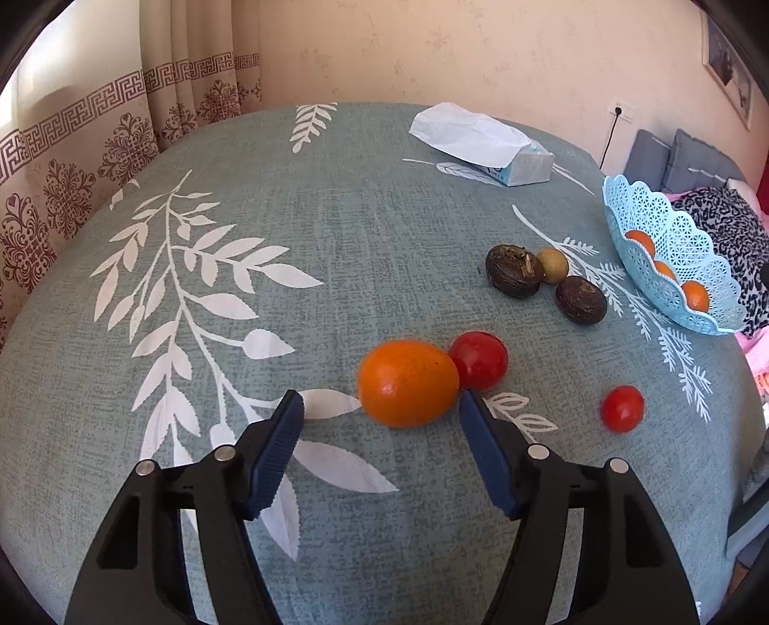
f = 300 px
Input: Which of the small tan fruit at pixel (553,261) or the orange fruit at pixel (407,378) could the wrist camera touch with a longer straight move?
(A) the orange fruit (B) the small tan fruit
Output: B
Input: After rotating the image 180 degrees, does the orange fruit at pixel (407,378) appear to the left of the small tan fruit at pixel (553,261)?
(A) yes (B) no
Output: B
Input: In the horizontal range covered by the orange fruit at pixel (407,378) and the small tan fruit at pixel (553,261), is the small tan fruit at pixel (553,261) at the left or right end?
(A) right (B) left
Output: A
